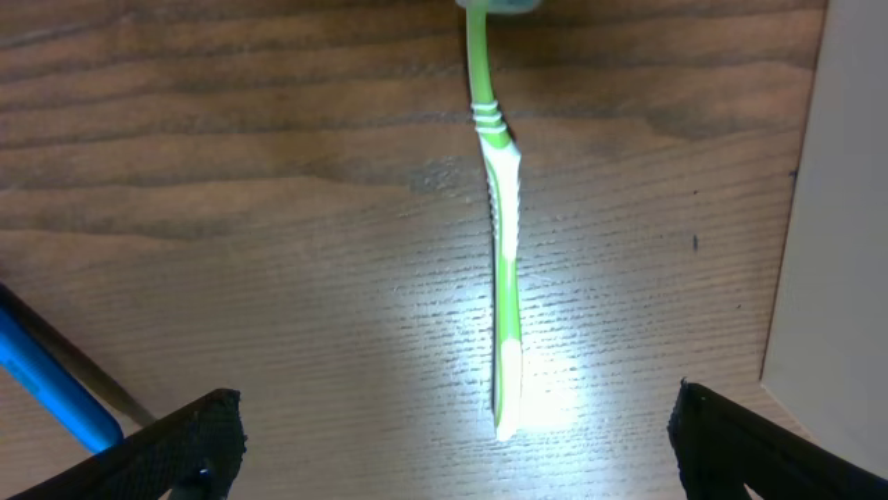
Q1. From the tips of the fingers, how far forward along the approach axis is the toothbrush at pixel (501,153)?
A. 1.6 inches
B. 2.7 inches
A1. B

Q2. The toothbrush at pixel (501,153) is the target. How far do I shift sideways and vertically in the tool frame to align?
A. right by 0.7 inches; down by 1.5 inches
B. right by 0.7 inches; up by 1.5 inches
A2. B

